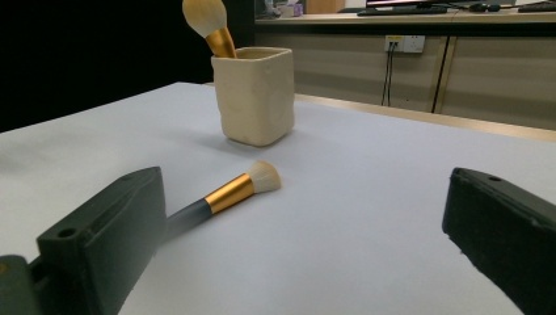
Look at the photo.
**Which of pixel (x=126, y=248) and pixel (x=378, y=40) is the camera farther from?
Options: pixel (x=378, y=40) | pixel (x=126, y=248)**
pixel (x=378, y=40)

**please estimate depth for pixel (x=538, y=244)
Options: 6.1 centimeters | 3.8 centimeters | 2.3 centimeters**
6.1 centimeters

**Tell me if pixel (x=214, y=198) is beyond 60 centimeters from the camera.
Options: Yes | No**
No

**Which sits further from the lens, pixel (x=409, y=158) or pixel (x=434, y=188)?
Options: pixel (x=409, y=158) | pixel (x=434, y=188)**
pixel (x=409, y=158)

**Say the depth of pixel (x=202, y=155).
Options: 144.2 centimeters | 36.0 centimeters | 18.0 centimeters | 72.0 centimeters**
36.0 centimeters

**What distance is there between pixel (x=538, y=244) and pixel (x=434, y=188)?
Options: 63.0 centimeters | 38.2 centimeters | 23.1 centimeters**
23.1 centimeters

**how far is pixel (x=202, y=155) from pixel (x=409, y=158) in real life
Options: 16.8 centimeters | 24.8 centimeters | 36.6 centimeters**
24.8 centimeters

